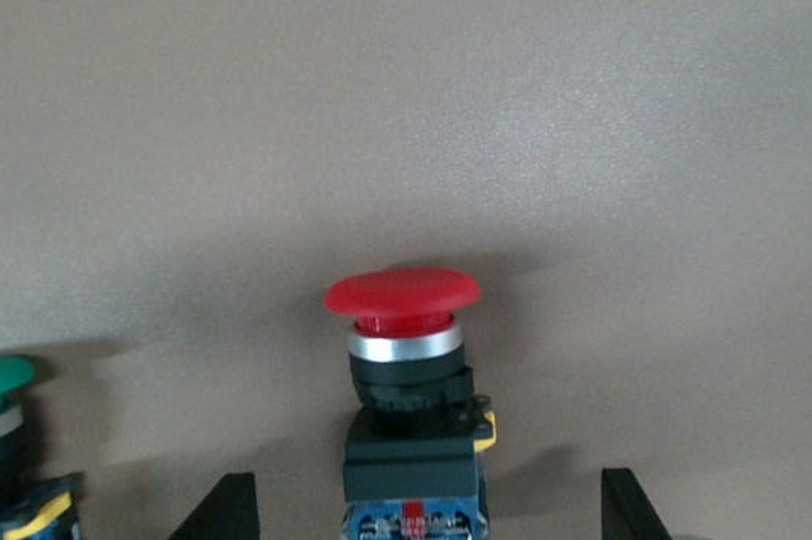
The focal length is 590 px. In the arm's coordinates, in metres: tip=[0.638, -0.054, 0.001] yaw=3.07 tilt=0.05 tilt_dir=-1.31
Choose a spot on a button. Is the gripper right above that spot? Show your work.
Button: pixel (409, 402)
Where the gripper would land: (429, 481)
Error right in the image ≈ -0.003 m
Error up in the image ≈ 0.027 m
Image right, in the arm's axes = (cos(yaw), sin(yaw)) = (cos(3.07), sin(3.07)) = (-0.997, 0.072)
Image up, in the arm's axes = (-sin(yaw), cos(yaw)) = (-0.072, -0.997)
Move = error right × image right + error up × image up = -0.003 × (-0.997, 0.072) + 0.027 × (-0.072, -0.997) = (0.001, -0.027) m
New position = tip + move = (0.638, -0.054) + (0.001, -0.027) = (0.639, -0.081) m
Length of the move = √(0.001² + (-0.027)²) = 0.027 m
Lined up (within 0.02 m)? 0.027 ≥ 0.02, so no
